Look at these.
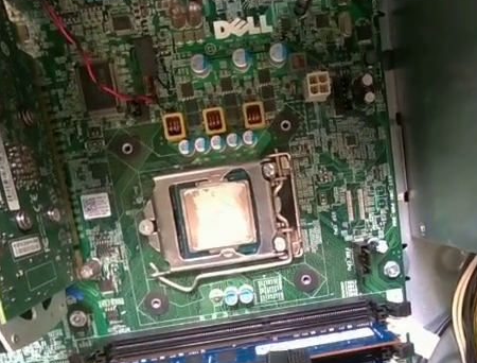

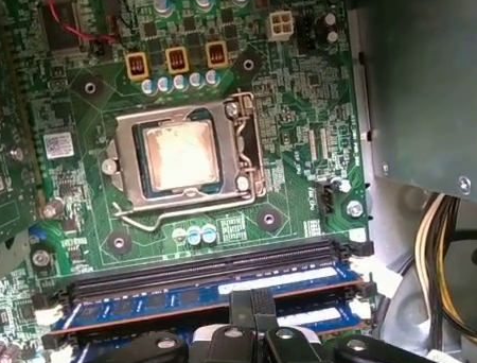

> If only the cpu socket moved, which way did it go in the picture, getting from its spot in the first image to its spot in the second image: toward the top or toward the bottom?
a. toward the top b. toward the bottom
a.
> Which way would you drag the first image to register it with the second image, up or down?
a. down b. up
b.
